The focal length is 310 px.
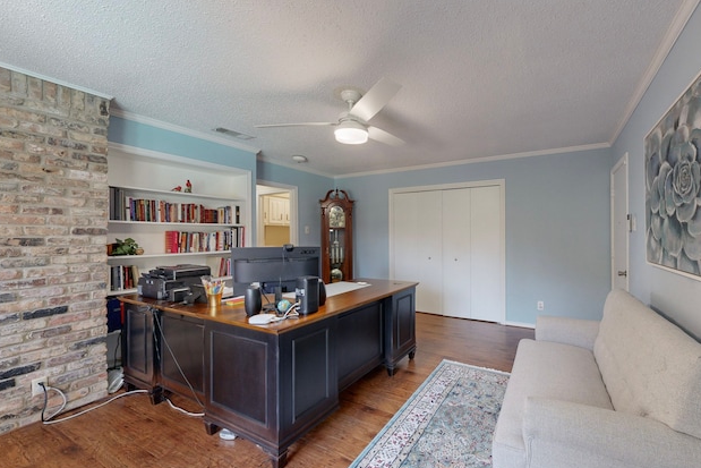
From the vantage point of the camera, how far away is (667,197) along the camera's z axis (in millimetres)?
1746

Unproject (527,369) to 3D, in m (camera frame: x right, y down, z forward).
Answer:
(1.06, 0.82, 1.88)

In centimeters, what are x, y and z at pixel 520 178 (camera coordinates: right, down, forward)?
(228, -75, 420)

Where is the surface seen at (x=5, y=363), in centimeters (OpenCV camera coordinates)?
(-223, 83, 203)

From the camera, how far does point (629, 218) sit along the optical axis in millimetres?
2706

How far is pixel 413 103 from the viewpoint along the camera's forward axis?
8.53 ft

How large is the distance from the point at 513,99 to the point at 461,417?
2.42 meters

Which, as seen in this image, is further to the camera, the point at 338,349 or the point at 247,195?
the point at 247,195

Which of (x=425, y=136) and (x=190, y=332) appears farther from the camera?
(x=425, y=136)

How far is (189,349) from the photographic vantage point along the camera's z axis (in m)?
2.18

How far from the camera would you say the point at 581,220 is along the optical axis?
384 centimetres

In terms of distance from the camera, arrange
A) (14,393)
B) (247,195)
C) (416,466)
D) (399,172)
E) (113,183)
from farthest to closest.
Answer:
(399,172)
(247,195)
(113,183)
(14,393)
(416,466)

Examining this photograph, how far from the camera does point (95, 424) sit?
2095mm

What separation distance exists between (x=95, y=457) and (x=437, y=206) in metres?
4.44

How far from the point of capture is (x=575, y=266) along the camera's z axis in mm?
3876

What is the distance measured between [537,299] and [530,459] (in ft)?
11.2

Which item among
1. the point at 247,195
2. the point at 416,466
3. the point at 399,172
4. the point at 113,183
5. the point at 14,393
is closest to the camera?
the point at 416,466

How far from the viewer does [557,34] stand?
172 cm

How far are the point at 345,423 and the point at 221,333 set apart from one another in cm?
102

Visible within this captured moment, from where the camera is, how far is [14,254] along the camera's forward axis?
2.08 meters

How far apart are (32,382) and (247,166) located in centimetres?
271

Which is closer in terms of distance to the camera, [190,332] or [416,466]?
[416,466]

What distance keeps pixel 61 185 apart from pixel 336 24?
2.25 m
